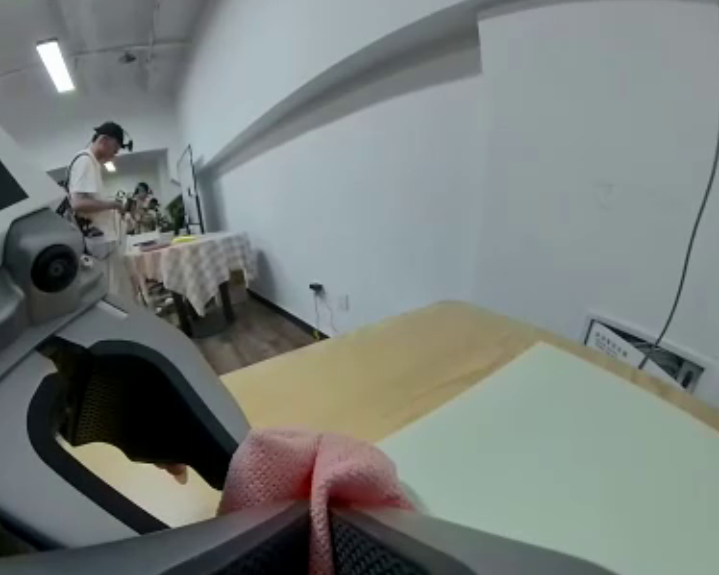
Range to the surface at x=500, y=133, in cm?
The depth is 74 centimeters.
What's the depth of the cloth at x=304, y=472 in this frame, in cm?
The camera is 10 centimeters from the cloth at x=304, y=472.
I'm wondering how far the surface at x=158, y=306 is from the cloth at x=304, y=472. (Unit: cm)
That's roughly 348 centimeters.
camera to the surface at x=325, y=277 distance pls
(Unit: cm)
Estimated at 177 centimeters.
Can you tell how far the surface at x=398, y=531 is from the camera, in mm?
I'd say 64 millimeters.
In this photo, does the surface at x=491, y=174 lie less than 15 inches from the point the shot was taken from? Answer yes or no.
No.
